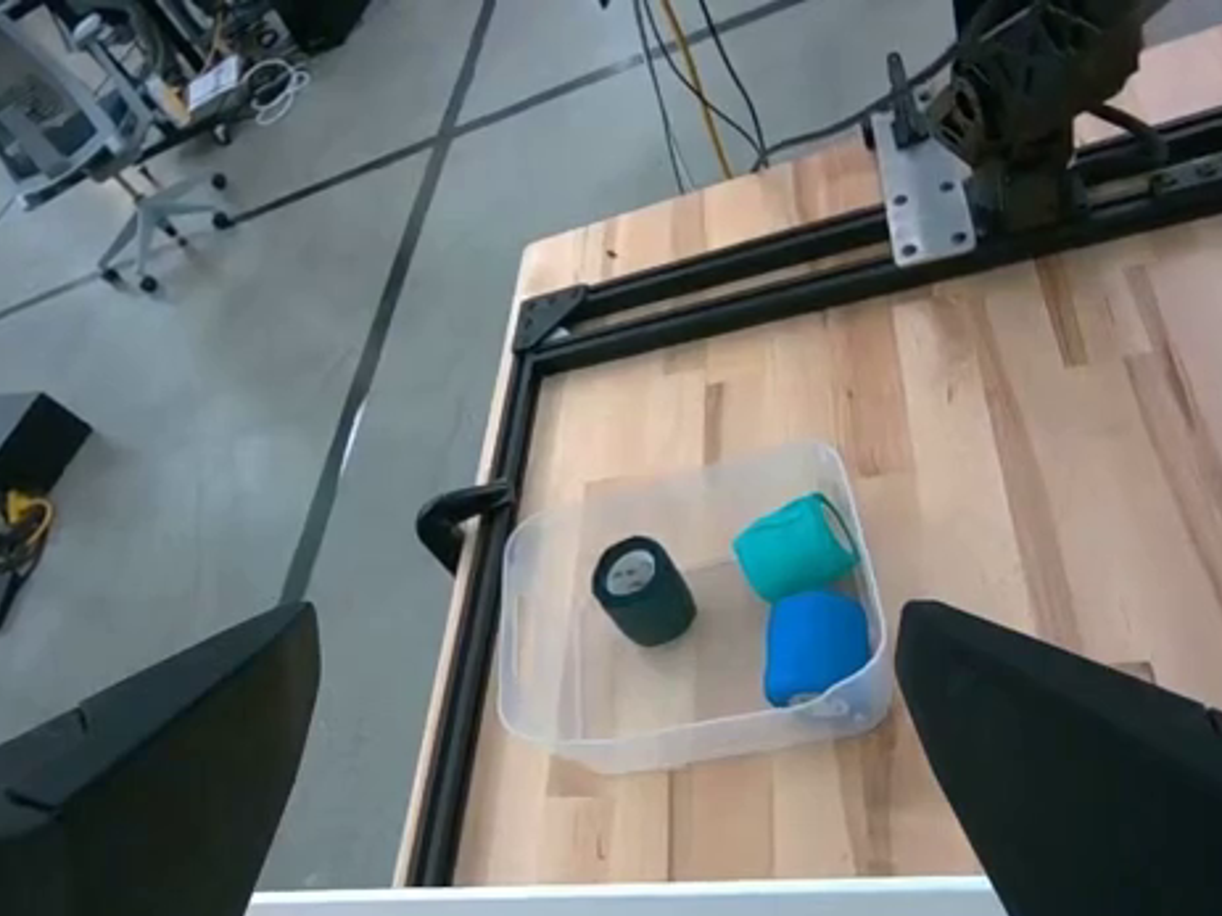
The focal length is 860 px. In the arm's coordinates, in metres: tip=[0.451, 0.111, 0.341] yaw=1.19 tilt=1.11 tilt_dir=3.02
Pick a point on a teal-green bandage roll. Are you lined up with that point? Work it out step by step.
Teal-green bandage roll: at (795, 553)
Spot straight below the gripper: (841, 889)
Error right in the picture ≈ -0.015 m
Error up in the picture ≈ 0.209 m
Picture right, in the arm's axes = (cos(yaw), sin(yaw)) = (cos(1.19), sin(1.19)) = (0.372, 0.928)
Picture up, in the arm's axes = (-sin(yaw), cos(yaw)) = (-0.928, 0.372)
Move = error right * picture right + error up * picture up = -0.015 * (0.372, 0.928) + 0.209 * (-0.928, 0.372) = (-0.200, 0.064) m
Goal = tip + move = (0.451, 0.111) + (-0.200, 0.064) = (0.251, 0.175) m
Distance to move = sqrt((-0.200)^2 + 0.064^2) = 0.210 m
Lined up (within 0.02 m)? 0.210 >= 0.02, so no
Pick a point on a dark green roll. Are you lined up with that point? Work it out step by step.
Dark green roll: at (642, 592)
Spot straight below the gripper: (841, 889)
Error right in the picture ≈ -0.098 m
Error up in the picture ≈ 0.201 m
Picture right, in the arm's axes = (cos(yaw), sin(yaw)) = (cos(1.19), sin(1.19)) = (0.372, 0.928)
Picture up, in the arm's axes = (-sin(yaw), cos(yaw)) = (-0.928, 0.372)
Move = error right * picture right + error up * picture up = -0.098 * (0.372, 0.928) + 0.201 * (-0.928, 0.372) = (-0.223, -0.016) m
Goal = tip + move = (0.451, 0.111) + (-0.223, -0.016) = (0.228, 0.095) m
Distance to move = sqrt((-0.223)^2 + (-0.016)^2) = 0.224 m
Lined up (within 0.02 m)? 0.224 >= 0.02, so no
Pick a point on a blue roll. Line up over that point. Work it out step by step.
Blue roll: at (819, 621)
Spot straight below the gripper: (841, 889)
Error right in the picture ≈ -0.012 m
Error up in the picture ≈ 0.169 m
Picture right, in the arm's axes = (cos(yaw), sin(yaw)) = (cos(1.19), sin(1.19)) = (0.372, 0.928)
Picture up, in the arm's axes = (-sin(yaw), cos(yaw)) = (-0.928, 0.372)
Move = error right * picture right + error up * picture up = -0.012 * (0.372, 0.928) + 0.169 * (-0.928, 0.372) = (-0.161, 0.052) m
Goal = tip + move = (0.451, 0.111) + (-0.161, 0.052) = (0.290, 0.163) m
Distance to move = sqrt((-0.161)^2 + 0.052^2) = 0.169 m
Lined up to begin with (within 0.02 m)? 0.169 >= 0.02, so no
